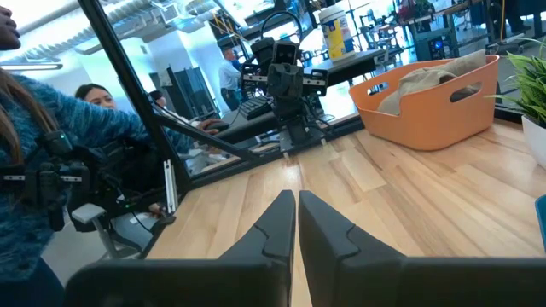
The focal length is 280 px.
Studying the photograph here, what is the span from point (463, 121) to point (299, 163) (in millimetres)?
347

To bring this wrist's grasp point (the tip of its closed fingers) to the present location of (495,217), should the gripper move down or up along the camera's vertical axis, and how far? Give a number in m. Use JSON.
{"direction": "down", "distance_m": 0.052}

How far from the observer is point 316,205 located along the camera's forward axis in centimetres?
8.9

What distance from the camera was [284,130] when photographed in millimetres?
883

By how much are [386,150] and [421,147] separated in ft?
0.258

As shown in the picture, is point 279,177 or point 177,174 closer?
point 279,177

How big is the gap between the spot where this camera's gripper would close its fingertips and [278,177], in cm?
54.7

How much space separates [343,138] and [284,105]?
0.179 m

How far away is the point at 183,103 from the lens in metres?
5.005

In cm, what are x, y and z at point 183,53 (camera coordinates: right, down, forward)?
(-152.4, -181.7, 486.8)

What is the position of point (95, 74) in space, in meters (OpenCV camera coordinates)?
(-2.860, -1.331, 4.478)

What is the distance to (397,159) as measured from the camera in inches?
20.59

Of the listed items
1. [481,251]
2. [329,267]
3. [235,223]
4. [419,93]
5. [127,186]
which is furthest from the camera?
[127,186]

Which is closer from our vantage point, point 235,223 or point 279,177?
point 235,223

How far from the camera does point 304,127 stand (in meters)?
0.759

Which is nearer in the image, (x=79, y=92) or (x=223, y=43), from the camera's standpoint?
(x=79, y=92)

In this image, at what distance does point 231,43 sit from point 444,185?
16.712 feet

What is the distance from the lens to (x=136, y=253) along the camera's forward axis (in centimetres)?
151.2

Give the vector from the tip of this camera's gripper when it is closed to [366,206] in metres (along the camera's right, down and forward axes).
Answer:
(0.138, 0.060, 0.315)

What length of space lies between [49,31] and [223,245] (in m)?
5.121

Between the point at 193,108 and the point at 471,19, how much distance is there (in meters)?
4.859

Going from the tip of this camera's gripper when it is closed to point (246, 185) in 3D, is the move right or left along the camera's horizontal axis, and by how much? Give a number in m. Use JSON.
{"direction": "left", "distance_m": 0.067}

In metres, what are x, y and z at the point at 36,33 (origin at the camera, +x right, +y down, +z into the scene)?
(-3.394, -1.778, 3.975)

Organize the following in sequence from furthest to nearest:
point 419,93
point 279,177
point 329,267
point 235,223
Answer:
point 279,177
point 235,223
point 419,93
point 329,267

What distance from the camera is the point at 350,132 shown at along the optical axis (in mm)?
756

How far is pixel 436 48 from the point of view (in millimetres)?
4608

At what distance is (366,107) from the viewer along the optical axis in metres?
0.692
